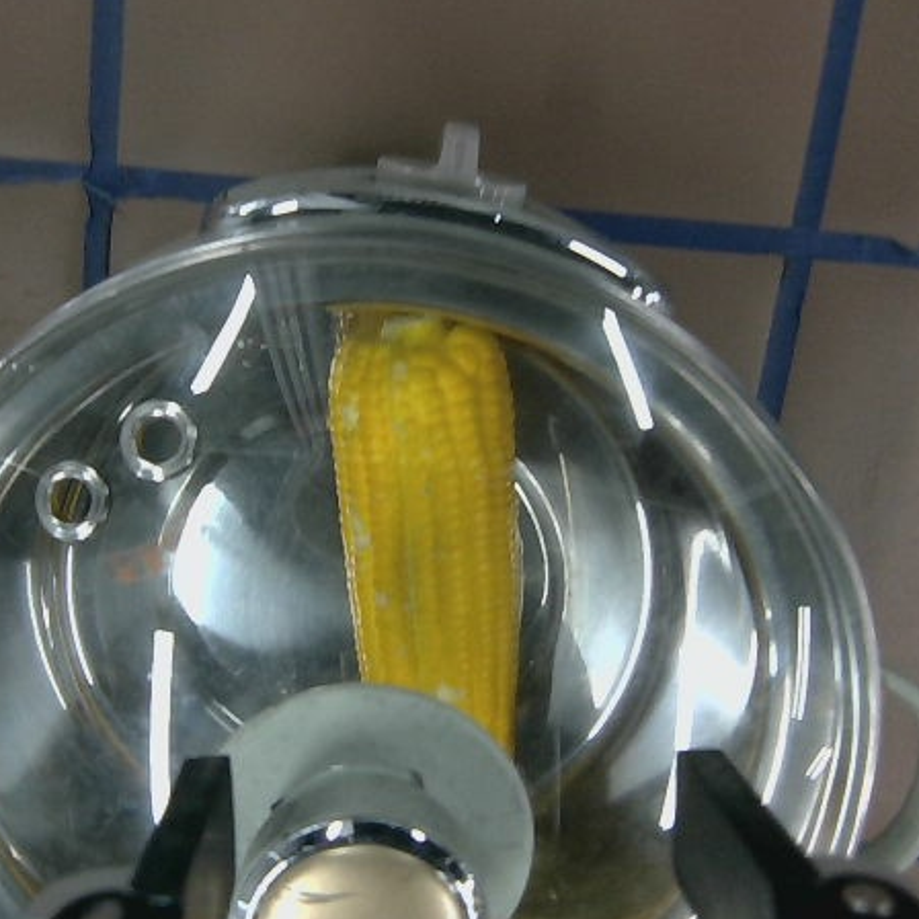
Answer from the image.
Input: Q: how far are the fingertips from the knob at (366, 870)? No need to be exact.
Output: 2 cm away.
